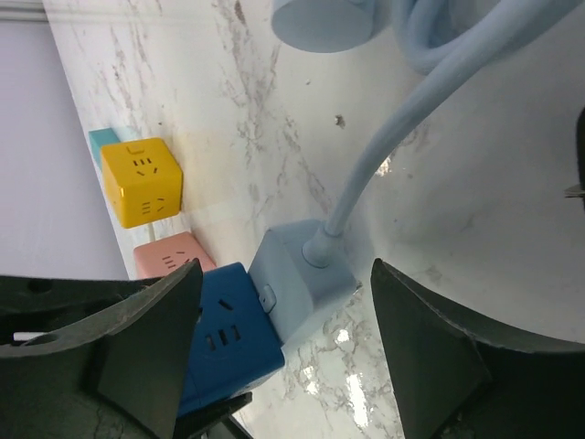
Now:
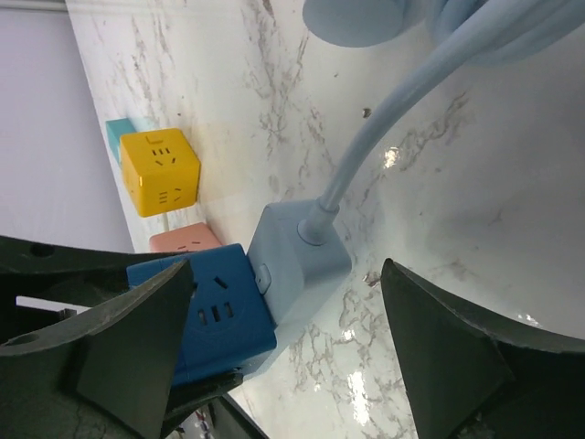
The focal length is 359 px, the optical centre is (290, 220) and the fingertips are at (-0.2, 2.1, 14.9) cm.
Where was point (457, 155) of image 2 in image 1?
[427, 162]
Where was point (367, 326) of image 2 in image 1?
[350, 334]
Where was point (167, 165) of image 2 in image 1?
[149, 176]
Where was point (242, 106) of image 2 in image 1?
[220, 115]
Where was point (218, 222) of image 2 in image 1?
[203, 231]
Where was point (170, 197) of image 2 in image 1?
[153, 207]
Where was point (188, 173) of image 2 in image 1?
[171, 182]
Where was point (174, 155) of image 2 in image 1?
[155, 164]
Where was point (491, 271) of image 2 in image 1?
[465, 276]
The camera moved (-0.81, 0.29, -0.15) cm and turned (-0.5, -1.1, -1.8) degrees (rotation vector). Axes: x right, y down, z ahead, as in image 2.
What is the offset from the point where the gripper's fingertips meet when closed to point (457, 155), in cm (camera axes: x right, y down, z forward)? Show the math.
Same point in image 1: (427, 162)
Lens distortion: small
With the camera's turn undone = (427, 162) rotated by (0.5, 1.1, 1.8) degrees = (437, 163)
Shift in x = 437 - 457 = -20 px
Pixels from centre = 437 - 290 = 147 px
Depth = (focal length * move right - pixels from centre * move ahead) / shift = (359 * (-0.81) - 147 * (-0.15)) / (-20) = (-290.79 - (-22.05)) / (-20) = -268.74 / (-20) = 13.4 cm
Right of the camera = (x - centre x) * depth / focal length = (457 - 290) * 13.4 / 359 = 6.2 cm
Down from the camera = (y - centre y) * depth / focal length = (155 - 220) * 13.4 / 359 = -2.4 cm
From the fingertips = (right, down, depth) - fingertips = (6.2, -2.4, 13.4) - (-0.2, 2.1, 14.9) = (6.4, -4.5, -1.5) cm
If I closed now, would that point be between the fingertips? no
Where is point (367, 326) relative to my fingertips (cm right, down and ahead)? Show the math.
Same point in image 1: (350, 334)
Lens distortion: small
With the camera's turn undone = (350, 334) rotated by (0.5, 1.1, 1.8) degrees = (353, 333)
Shift in x = 353 - 367 = -14 px
Pixels from centre = 353 - 290 = 63 px
Depth = (focal length * move right - pixels from centre * move ahead) / shift = (359 * (-0.81) - 63 * (-0.15)) / (-14) = (-290.79 - (-9.45)) / (-14) = -281.34 / (-14) = 20.1 cm
Right of the camera = (x - centre x) * depth / focal length = (367 - 290) * 20.1 / 359 = 4.3 cm
Down from the camera = (y - centre y) * depth / focal length = (326 - 220) * 20.1 / 359 = 5.9 cm
From the fingertips = (right, down, depth) - fingertips = (4.3, 5.9, 20.1) - (-0.2, 2.1, 14.9) = (4.5, 3.8, 5.2) cm
If I closed now, would that point be between the fingertips? no
